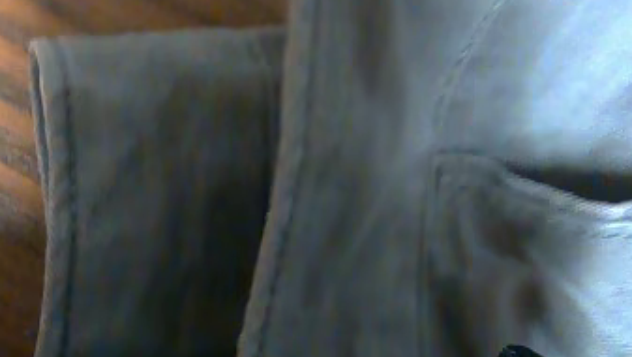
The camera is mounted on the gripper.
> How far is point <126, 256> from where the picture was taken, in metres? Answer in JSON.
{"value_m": 0.086}
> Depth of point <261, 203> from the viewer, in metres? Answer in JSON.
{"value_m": 0.101}
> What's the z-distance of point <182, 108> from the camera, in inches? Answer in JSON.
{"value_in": 3.6}
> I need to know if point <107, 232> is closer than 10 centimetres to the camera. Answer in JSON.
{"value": true}
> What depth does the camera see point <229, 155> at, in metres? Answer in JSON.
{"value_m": 0.097}
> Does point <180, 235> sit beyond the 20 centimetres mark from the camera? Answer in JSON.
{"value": false}
